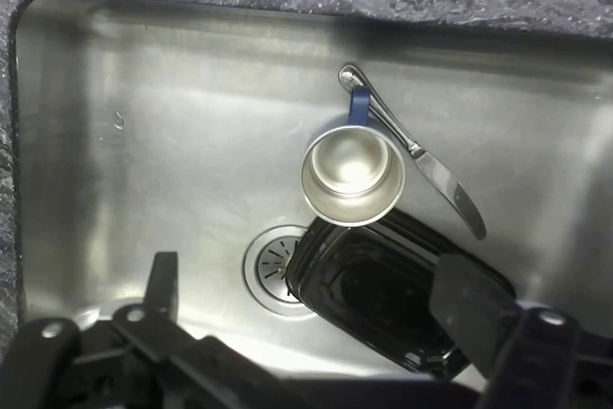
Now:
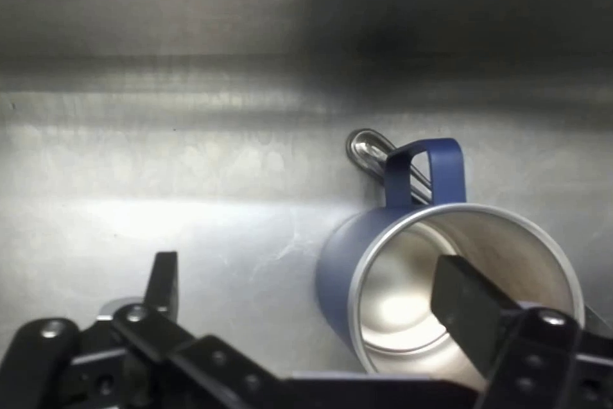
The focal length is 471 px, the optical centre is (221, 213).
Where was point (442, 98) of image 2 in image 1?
[402, 48]
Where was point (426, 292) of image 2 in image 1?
[371, 166]
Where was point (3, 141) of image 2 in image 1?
[140, 50]
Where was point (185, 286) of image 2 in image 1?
[235, 144]
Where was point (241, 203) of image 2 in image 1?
[271, 101]
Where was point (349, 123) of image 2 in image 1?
[341, 59]
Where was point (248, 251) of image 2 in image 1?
[272, 129]
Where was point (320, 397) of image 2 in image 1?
on the gripper
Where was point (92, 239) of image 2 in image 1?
[186, 112]
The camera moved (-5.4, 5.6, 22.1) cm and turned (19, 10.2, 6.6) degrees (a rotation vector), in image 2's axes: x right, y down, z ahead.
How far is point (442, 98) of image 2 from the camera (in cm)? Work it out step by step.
In image 1: (402, 48)
Lens distortion: small
Without the rotation = (402, 48) rotated by (-19, -10.2, -6.6) degrees = (294, 201)
Disparity in x = 294 − 442 = -148 px
Pixels from centre = 294 − 221 = 73 px
Depth = (focal length × move right − pixels from centre × move ahead) ÷ disparity = (471 × (-5.4) − 73 × 22.1) ÷ (-148) = (-2543.4 − 1613.3) ÷ (-148) = -4156.7 ÷ (-148) = 28.1 cm
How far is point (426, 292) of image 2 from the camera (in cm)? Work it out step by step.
In image 1: (371, 166)
Lens distortion: small
Without the rotation = (371, 166) rotated by (-19, -10.2, -6.6) degrees = (287, 311)
Disparity in x = 287 − 426 = -139 px
Pixels from centre = 287 − 221 = 66 px
Depth = (focal length × move right − pixels from centre × move ahead) ÷ disparity = (471 × (-5.4) − 66 × 22.1) ÷ (-139) = (-2543.4 − 1458.6) ÷ (-139) = -4002 ÷ (-139) = 28.8 cm
